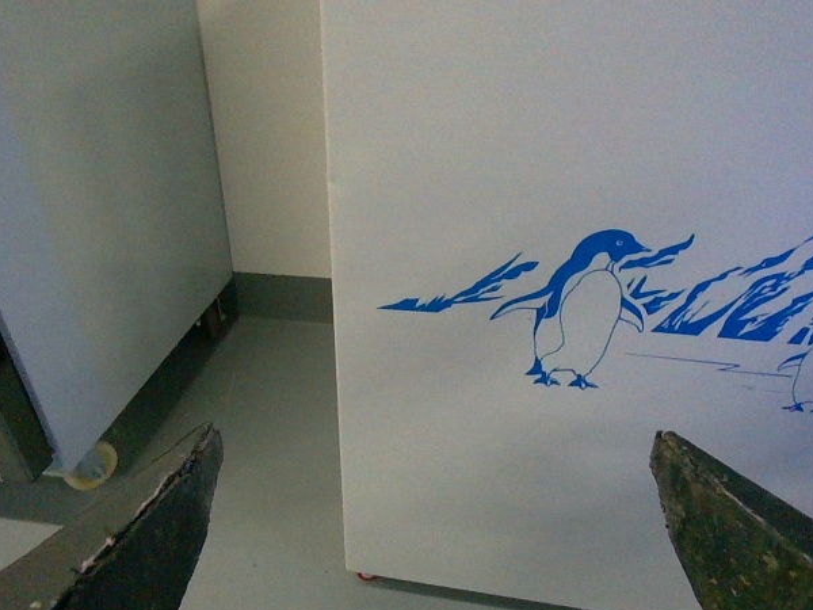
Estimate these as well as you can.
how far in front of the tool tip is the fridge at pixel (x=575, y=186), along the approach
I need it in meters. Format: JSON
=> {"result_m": 0.256}
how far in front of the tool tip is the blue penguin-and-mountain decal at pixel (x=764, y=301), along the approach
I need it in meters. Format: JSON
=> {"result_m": 0.232}
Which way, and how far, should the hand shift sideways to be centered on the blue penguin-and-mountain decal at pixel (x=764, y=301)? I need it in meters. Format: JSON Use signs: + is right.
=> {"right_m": 0.236}
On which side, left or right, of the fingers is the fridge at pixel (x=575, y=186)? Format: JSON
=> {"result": "right"}
